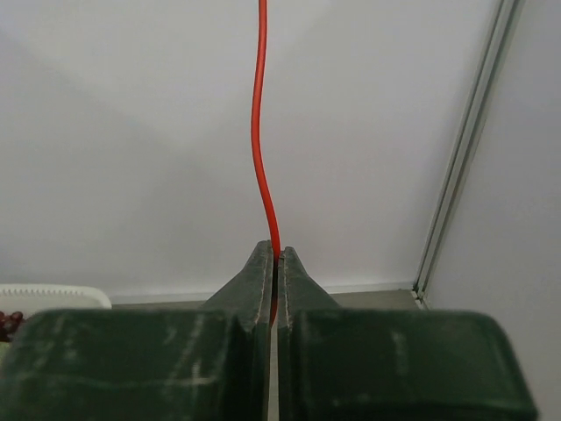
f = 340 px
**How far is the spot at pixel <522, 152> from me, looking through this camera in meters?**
0.55 m

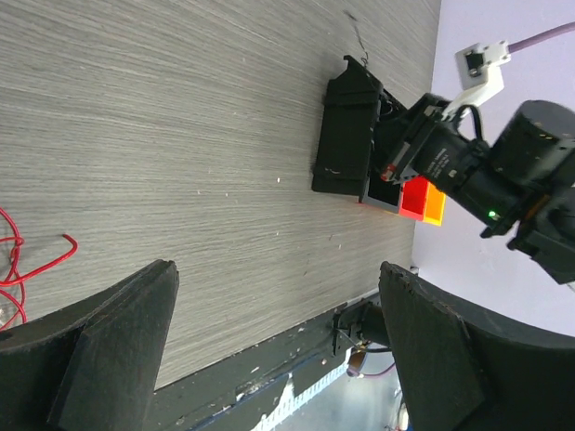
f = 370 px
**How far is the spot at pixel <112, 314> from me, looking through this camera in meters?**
0.09 m

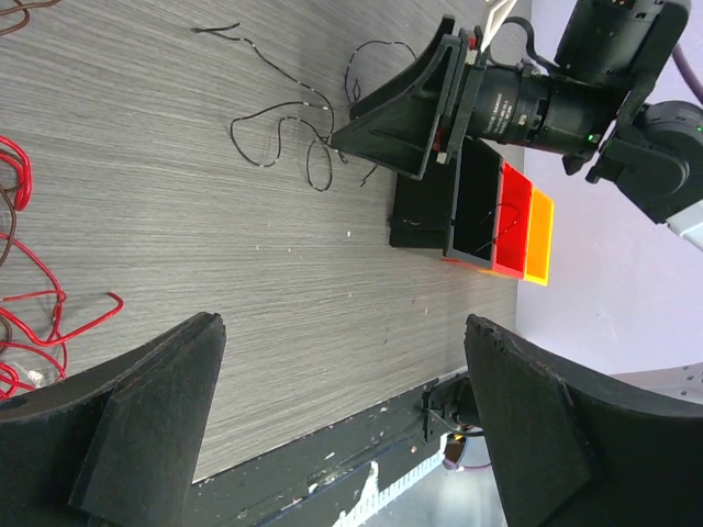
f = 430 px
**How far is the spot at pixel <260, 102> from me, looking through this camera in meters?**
0.34 m

